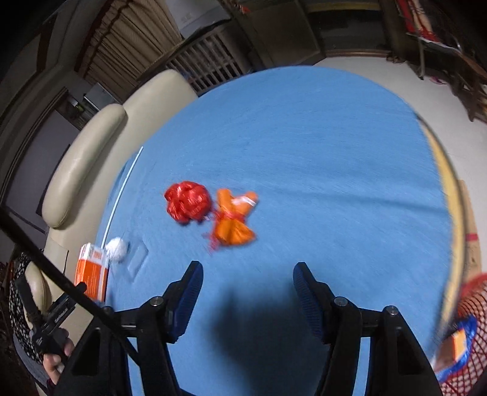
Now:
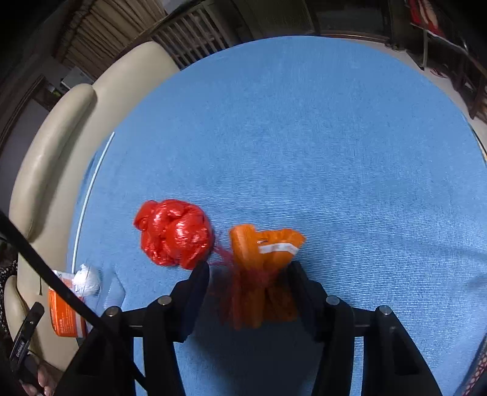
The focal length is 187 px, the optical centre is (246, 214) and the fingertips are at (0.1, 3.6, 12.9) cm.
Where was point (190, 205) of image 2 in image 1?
[198, 183]
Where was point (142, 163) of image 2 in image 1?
[167, 168]
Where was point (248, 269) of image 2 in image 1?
[224, 210]
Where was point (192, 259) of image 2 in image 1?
[198, 212]
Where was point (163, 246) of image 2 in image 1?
[181, 206]
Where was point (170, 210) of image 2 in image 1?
[187, 185]
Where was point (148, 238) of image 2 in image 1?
[172, 203]
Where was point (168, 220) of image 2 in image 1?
[185, 190]
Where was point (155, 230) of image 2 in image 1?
[177, 196]
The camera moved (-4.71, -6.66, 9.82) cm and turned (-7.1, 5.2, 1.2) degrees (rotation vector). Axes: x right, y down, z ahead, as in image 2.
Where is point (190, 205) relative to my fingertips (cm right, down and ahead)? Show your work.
Match in image 1: (198, 183)
Lens distortion: small
Without the rotation = (198, 183) rotated by (7.1, -5.2, -1.2) degrees = (177, 159)
Shift in y = 159 - 205 = -46 px
Pixels from centre = 159 - 214 = -55 px
Depth = (focal length · move down - pixels from centre · move ahead) / shift = (187 · (-6.66) - (-55) · 9.82) / (-46) = (-1245.42 - (-540.1)) / (-46) = -705.32 / (-46) = 15.3 cm
Right of the camera ≈ -4.8 cm
Down from the camera ≈ -0.8 cm
From the fingertips = (right, down, depth) - fingertips = (-4.8, -0.8, 15.3) - (0.1, 3.6, 12.9) = (-4.9, -4.4, 2.4) cm
Between the fingers? no
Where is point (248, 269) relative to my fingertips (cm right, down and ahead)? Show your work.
Match in image 1: (224, 210)
Lens distortion: small
Without the rotation = (224, 210) rotated by (7.1, -5.2, -1.2) degrees = (206, 187)
Shift in y = 187 - 269 = -82 px
Pixels from centre = 187 - 214 = -27 px
Depth = (focal length · move down - pixels from centre · move ahead) / shift = (187 · (-6.66) - (-27) · 9.82) / (-82) = (-1245.42 - (-265.14)) / (-82) = -980.28 / (-82) = 12.0 cm
Right of the camera ≈ 0.1 cm
Down from the camera ≈ 3.7 cm
From the fingertips = (right, down, depth) - fingertips = (0.1, 3.7, 12.0) - (0.1, 3.6, 12.9) = (0.0, 0.1, -0.9) cm
Between the fingers? yes
